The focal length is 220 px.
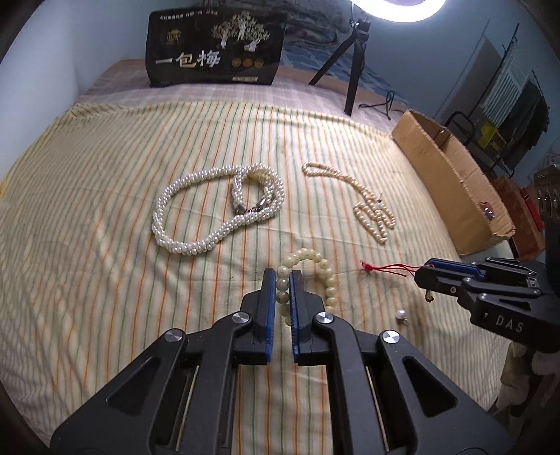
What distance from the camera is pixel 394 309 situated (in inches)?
6.11

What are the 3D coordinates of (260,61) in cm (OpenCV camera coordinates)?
(-3.5, -27.7, 29.8)

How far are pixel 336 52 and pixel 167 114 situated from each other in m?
0.334

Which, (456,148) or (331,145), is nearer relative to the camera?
(331,145)

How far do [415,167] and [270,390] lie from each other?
1.135 ft

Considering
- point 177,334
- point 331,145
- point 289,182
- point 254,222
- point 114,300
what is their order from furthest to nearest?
point 331,145, point 289,182, point 254,222, point 114,300, point 177,334

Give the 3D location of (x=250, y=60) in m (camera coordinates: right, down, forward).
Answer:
(-0.052, -0.274, 0.291)

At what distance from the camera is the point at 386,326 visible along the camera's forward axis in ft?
0.479

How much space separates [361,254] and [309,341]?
0.409ft

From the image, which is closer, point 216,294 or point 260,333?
point 260,333

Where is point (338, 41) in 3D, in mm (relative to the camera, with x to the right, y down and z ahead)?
(299, -923, 790)

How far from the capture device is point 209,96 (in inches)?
10.85

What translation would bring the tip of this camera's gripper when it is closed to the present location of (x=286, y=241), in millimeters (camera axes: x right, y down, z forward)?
(5, -19, 39)

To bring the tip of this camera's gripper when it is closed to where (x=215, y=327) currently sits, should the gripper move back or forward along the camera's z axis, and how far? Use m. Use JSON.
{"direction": "back", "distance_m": 0.059}

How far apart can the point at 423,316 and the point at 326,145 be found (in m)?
0.225

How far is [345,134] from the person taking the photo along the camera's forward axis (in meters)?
0.285

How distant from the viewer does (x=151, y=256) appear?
5.25 inches

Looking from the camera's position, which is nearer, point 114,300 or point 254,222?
point 114,300

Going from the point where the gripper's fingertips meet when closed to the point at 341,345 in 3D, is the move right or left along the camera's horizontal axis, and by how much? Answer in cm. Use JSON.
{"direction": "right", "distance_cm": 2.1}

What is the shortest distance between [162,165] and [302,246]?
14.9cm

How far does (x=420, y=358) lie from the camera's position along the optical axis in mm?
49

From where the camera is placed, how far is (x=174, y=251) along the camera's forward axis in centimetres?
13.6

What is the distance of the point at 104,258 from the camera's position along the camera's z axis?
12.0 centimetres

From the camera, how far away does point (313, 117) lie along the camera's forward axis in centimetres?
29.1

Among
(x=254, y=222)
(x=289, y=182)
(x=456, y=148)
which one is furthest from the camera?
(x=456, y=148)

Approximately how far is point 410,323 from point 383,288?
4.5 centimetres

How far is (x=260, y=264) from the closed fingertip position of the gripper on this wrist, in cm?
2.7
